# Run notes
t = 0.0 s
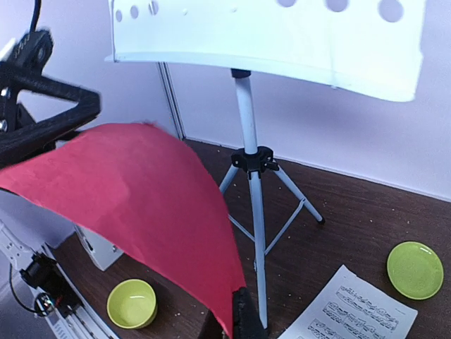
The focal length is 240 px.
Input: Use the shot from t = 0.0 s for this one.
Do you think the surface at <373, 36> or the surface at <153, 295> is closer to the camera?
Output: Should be the surface at <373, 36>.
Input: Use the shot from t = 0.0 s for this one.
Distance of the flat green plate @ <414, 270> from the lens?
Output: Depth: 0.392 m.
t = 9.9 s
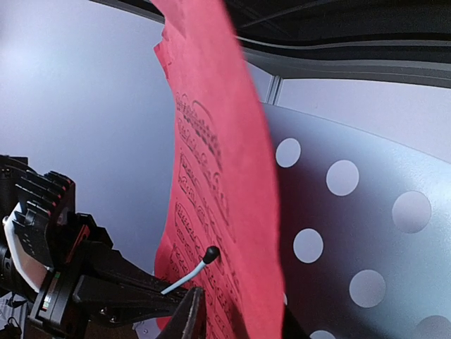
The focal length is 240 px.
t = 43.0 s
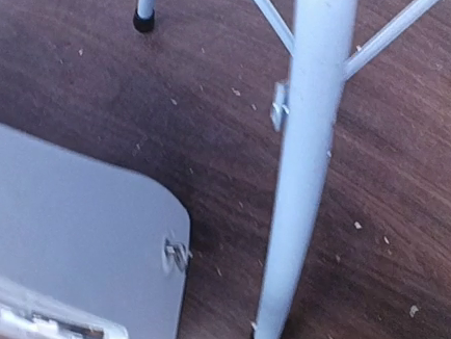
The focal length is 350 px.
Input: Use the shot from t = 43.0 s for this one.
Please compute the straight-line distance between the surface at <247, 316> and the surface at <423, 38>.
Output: Estimated: 0.277 m.
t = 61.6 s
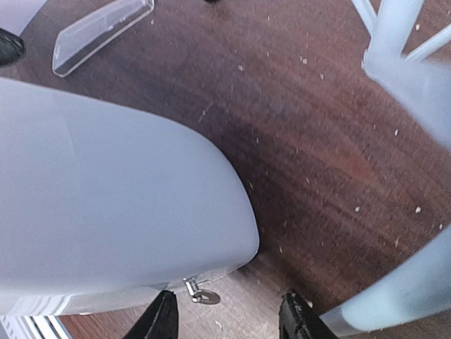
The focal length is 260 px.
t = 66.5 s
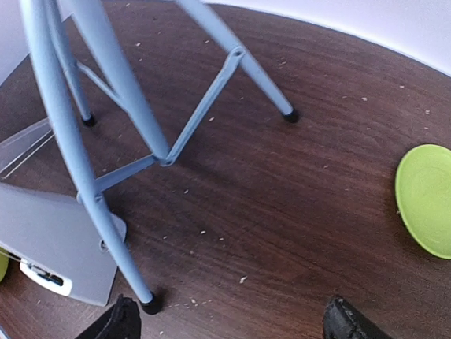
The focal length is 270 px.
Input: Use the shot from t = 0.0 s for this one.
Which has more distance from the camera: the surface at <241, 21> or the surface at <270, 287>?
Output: Farther: the surface at <270, 287>
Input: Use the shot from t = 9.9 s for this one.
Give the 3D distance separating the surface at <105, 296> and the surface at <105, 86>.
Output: ~0.554 m
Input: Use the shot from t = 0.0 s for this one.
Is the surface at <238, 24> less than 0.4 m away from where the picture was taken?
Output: yep
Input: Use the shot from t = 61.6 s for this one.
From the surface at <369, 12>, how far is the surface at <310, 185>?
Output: I'd say 0.112 m.
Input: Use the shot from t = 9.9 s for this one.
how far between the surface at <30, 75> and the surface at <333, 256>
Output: Somewhere around 0.679 m.
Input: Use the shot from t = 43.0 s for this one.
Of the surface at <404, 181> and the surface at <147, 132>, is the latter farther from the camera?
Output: yep
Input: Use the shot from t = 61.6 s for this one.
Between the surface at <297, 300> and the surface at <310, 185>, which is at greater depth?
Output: The surface at <310, 185> is the farther one.
